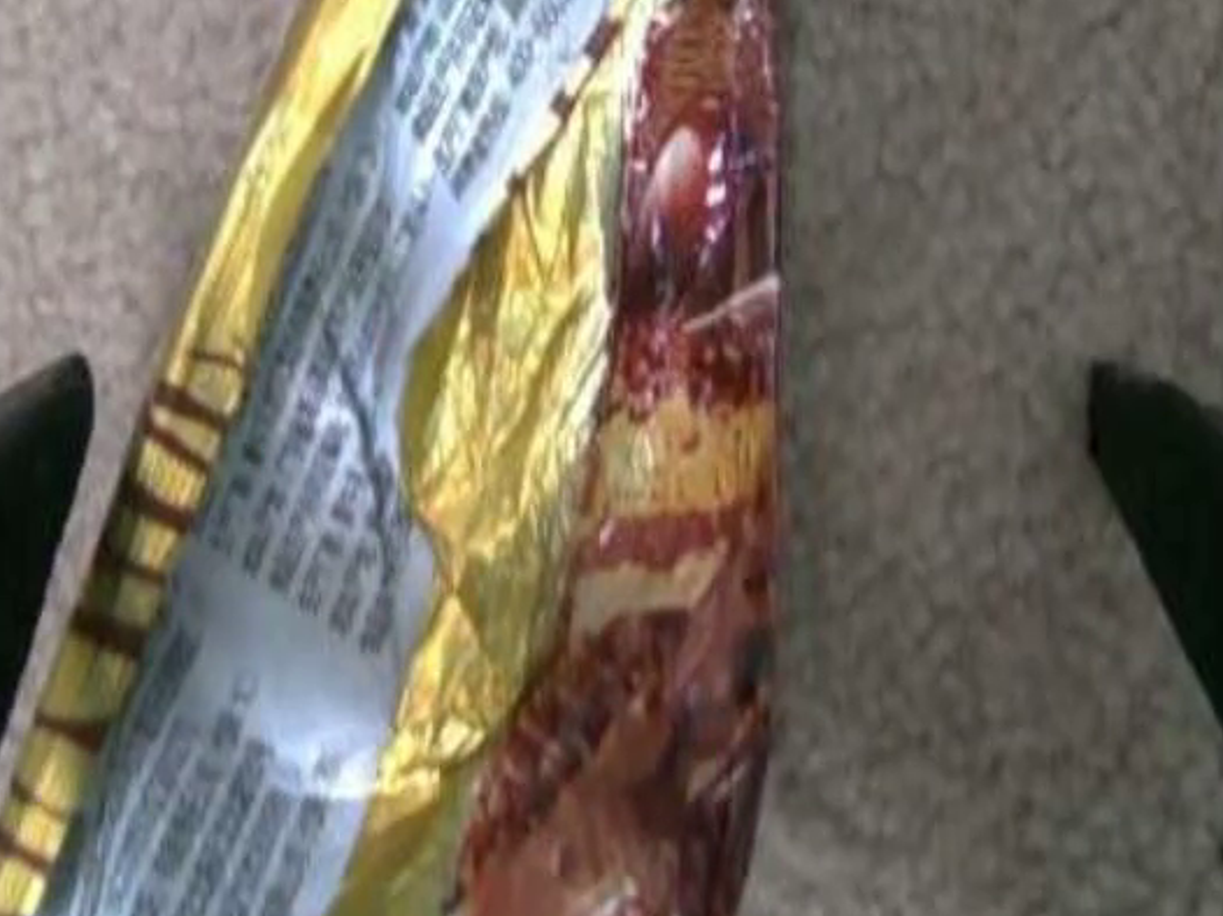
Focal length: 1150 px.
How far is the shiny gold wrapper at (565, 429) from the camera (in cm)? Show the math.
Actual size ≈ 6.2 cm
Edges: (191, 304), (777, 501)
Apparent size = √((777 − 191)² + (501 − 304)²) = 618 px
Depth = focal length × actual size / apparent size = 1150 × 6.2 / 618 = 11.5 cm
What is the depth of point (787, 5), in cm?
13.1
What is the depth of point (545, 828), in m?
0.12
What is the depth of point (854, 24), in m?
0.13
